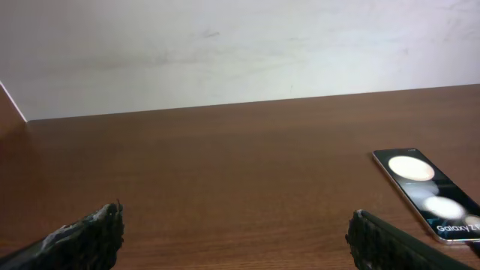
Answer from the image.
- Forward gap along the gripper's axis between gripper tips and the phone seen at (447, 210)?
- 149 mm along the approach axis.
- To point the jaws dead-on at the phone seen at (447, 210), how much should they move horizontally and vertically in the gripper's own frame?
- Move 248 mm right and 135 mm down.
